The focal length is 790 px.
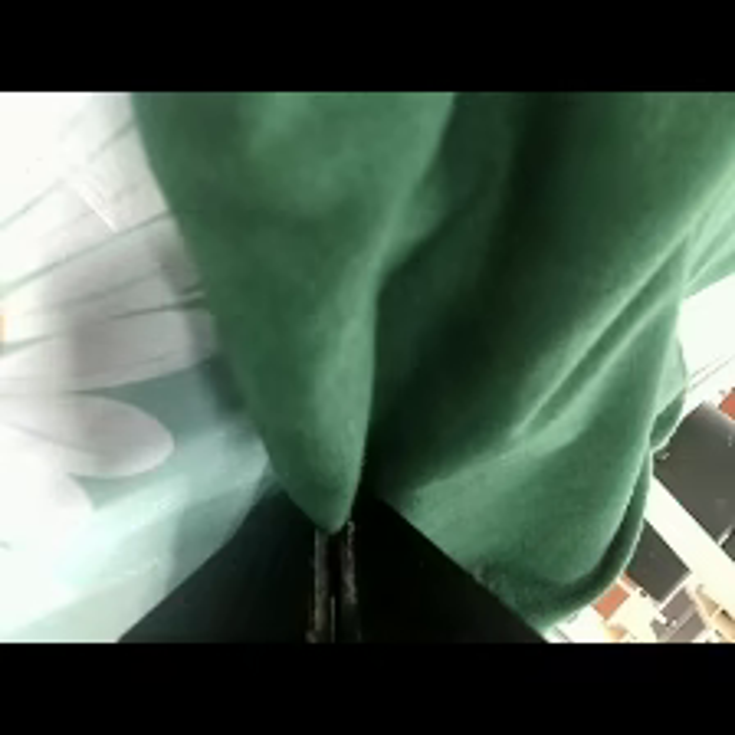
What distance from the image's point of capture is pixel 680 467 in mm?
560

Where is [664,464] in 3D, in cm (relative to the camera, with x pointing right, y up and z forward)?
(23.1, -6.0, 56.5)

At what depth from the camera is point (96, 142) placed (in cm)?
9.0

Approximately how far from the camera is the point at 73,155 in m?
0.090

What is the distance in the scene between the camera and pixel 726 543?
0.522 m

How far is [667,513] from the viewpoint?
1.666 ft

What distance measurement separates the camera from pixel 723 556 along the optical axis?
1.659 feet

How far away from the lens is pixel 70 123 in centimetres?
8.7

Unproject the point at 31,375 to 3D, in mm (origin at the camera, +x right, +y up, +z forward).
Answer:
(-41, 1, 105)

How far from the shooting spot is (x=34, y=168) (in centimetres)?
8.8

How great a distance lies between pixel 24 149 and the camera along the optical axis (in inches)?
3.38

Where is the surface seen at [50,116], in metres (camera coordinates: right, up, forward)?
(-0.032, 0.029, 0.086)
